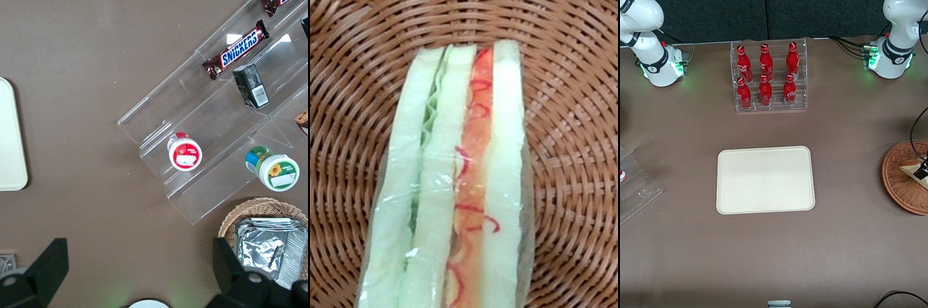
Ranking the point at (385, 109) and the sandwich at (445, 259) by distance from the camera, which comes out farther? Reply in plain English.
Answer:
The point at (385, 109) is further away.
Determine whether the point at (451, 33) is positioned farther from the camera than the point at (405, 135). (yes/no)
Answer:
yes
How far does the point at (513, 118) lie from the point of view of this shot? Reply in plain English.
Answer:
Close to 17.2 centimeters.
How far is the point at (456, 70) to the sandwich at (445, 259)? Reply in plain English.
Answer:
Best guess: 8.0 centimeters.
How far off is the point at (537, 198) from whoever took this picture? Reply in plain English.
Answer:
22.8 centimeters or so.
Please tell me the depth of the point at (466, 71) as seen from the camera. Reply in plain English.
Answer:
I'd estimate 19.0 centimeters.
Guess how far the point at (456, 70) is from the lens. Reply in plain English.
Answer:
19.1 centimeters from the camera.
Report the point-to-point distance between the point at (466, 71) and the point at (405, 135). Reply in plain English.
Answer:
approx 3.7 centimeters
